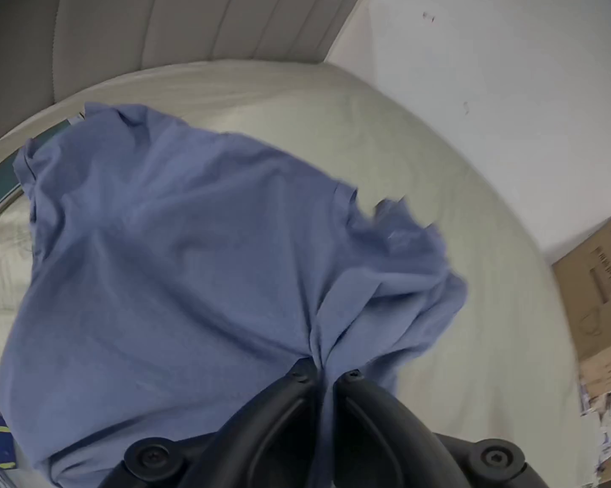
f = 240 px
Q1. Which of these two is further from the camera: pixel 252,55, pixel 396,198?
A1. pixel 252,55

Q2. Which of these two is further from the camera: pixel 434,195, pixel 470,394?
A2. pixel 434,195

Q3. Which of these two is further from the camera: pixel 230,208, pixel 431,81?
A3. pixel 431,81

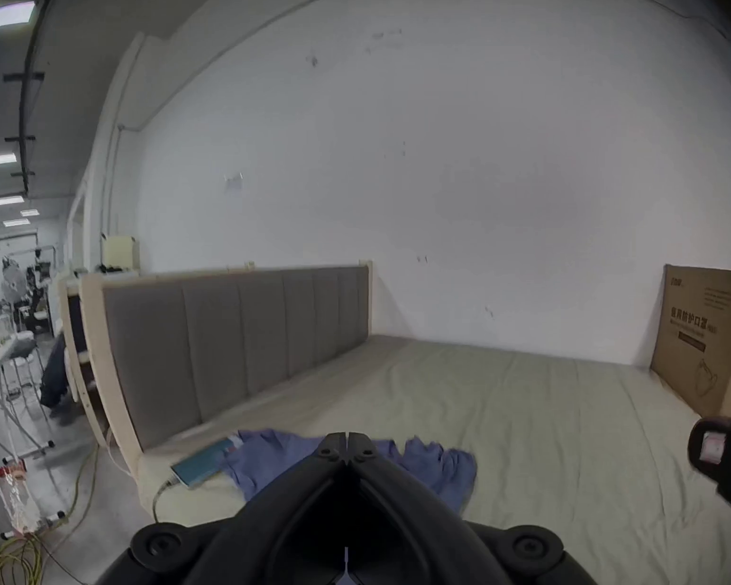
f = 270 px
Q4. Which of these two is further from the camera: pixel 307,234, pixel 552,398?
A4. pixel 307,234

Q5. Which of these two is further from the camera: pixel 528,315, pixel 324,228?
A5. pixel 324,228

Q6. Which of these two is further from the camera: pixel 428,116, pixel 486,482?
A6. pixel 428,116

